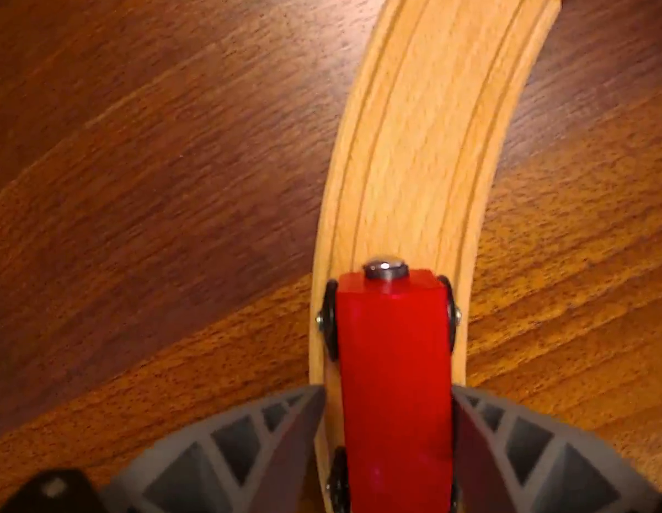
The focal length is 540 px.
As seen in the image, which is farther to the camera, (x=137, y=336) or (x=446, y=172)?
(x=137, y=336)

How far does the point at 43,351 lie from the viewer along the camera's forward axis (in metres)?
0.15

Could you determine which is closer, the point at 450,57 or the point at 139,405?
the point at 450,57

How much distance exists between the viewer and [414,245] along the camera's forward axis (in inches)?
5.16

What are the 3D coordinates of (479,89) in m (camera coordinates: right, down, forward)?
(0.036, -0.041, 0.127)

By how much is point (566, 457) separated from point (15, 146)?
0.512 feet

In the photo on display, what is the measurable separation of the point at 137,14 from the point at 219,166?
0.154 feet

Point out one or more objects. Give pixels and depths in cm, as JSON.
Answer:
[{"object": "red train", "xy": [391, 408], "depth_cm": 11.7}]

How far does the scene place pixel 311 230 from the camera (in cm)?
14.5

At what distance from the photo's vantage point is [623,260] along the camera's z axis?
14.0 cm

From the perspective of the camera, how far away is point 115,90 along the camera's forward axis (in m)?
0.14

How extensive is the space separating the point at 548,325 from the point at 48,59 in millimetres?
157

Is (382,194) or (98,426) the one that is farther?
(98,426)

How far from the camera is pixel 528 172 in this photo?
0.14m

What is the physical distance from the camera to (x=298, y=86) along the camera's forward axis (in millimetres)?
141

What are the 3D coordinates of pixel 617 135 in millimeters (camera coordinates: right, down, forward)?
(78, -33, 137)

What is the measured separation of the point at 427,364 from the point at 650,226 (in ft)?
0.26

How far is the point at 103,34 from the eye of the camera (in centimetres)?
14.2
